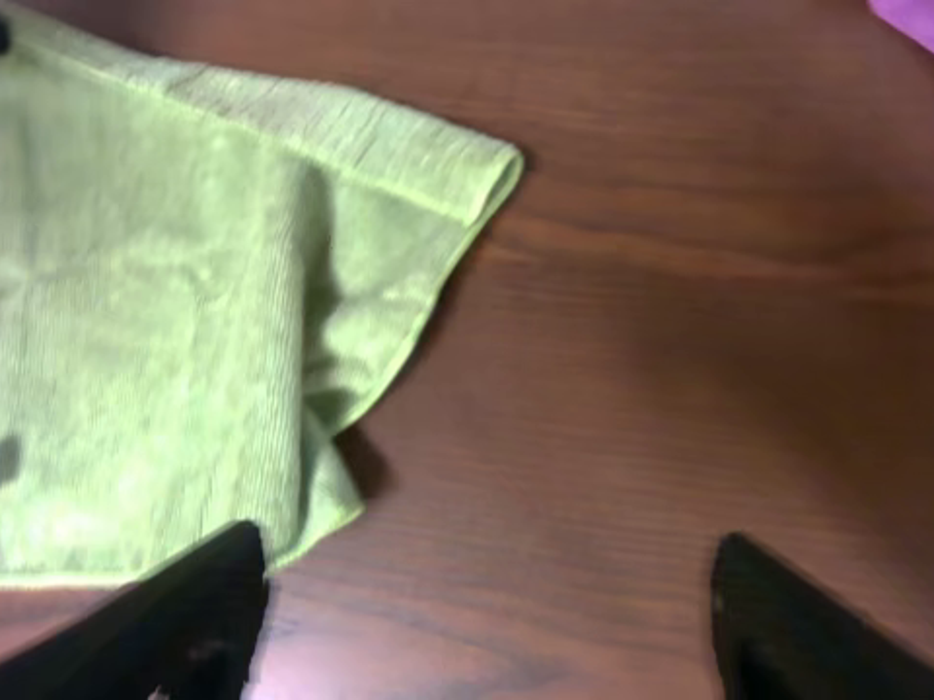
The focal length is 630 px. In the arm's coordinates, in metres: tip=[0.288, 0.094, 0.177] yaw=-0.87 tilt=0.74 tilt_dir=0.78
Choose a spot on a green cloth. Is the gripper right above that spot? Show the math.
Green cloth: pixel (226, 214)
Going straight down, the gripper lands at: (517, 559)
Gap right in the image ≈ -0.146 m
Gap up in the image ≈ 0.164 m
Image right, in the arm's axes = (cos(yaw), sin(yaw)) = (cos(-0.87), sin(-0.87)) = (0.645, -0.764)
Image up, in the arm's axes = (-sin(yaw), cos(yaw)) = (0.764, 0.645)
Move = gap right × image right + gap up × image up = -0.146 × (0.645, -0.764) + 0.164 × (0.764, 0.645) = (0.031, 0.217) m
New position = tip + move = (0.288, 0.094) + (0.031, 0.217) = (0.319, 0.311) m
Length of the move = √(0.031² + 0.217²) = 0.219 m
Lined up (within 0.02 m)? 0.219 ≥ 0.02, so no
